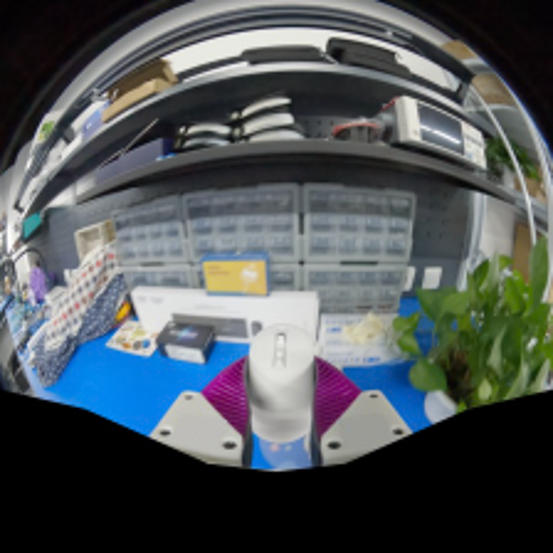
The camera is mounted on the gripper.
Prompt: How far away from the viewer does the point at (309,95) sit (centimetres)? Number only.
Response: 44.8

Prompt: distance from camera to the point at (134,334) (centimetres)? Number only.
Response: 56.3

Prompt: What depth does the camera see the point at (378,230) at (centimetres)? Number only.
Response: 46.6

